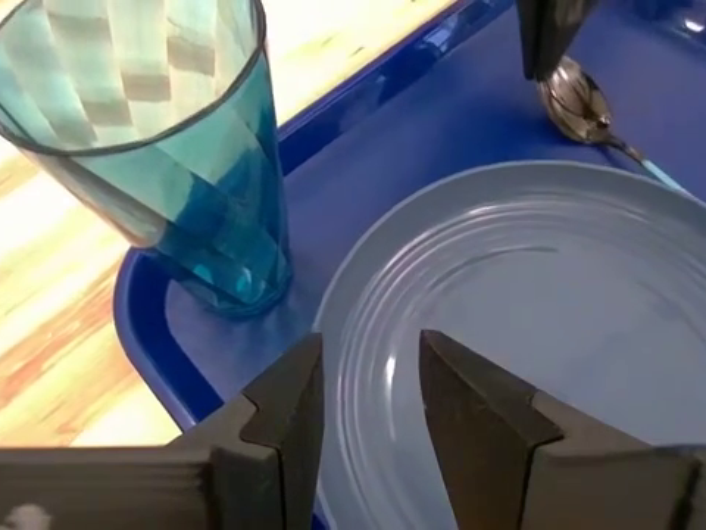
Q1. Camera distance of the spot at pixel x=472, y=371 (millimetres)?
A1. 83

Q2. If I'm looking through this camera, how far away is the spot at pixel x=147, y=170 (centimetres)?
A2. 13.5

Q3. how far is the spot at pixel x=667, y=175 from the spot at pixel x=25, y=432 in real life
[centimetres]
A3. 41.5

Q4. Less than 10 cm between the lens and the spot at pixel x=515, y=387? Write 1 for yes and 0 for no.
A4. 1

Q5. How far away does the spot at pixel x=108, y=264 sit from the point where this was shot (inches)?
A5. 11.7

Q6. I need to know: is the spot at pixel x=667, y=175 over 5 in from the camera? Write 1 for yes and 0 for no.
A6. 1

